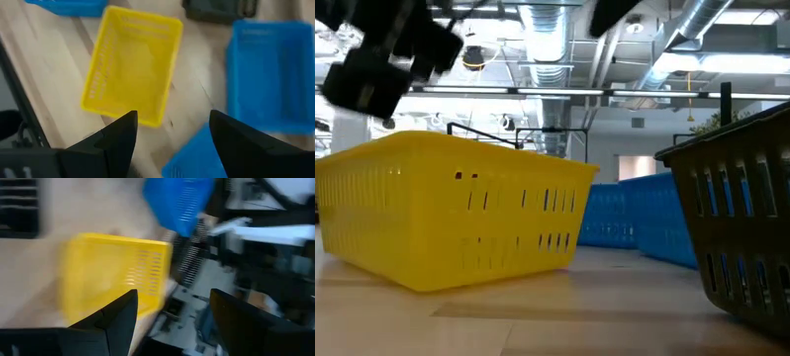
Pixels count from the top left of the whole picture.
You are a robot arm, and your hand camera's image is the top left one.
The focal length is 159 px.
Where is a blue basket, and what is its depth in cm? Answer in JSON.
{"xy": [270, 74], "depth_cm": 27.3}
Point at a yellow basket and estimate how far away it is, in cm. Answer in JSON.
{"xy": [132, 71], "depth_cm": 27.7}
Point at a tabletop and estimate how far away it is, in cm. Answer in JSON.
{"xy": [54, 64], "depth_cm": 28.2}
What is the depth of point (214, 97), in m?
0.27
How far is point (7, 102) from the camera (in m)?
0.28
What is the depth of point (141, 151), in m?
0.26
